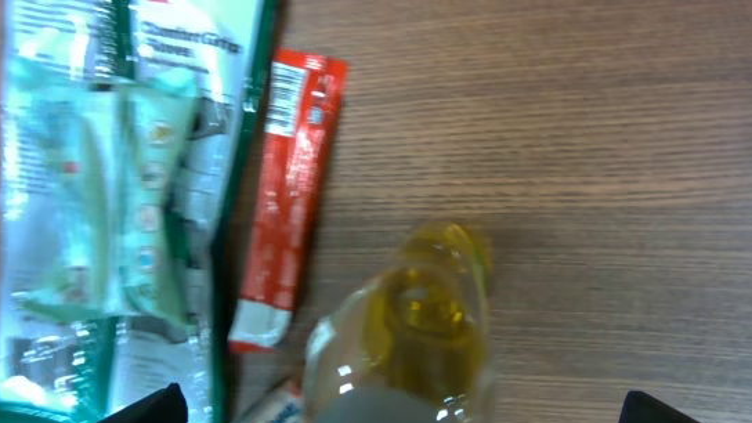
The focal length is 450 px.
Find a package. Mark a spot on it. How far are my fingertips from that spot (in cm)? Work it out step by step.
Where the fingertips would meet: at (401, 412), depth ≈ 9.5 cm
Package: at (306, 73), depth ≈ 20.7 cm
Ahead = object depth − fingertip depth = 20.7 − 9.5 = 11.2 cm
Right of the fingertips ≈ -4.4 cm
Down from the fingertips ≈ -11.5 cm
Distance = √(ahead² + right² + down²) = √(11.2² + (-4.4)² + (-11.5)²) = 16.6 cm
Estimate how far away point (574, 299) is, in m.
0.211
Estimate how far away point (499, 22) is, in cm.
19.5
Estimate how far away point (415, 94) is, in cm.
20.7
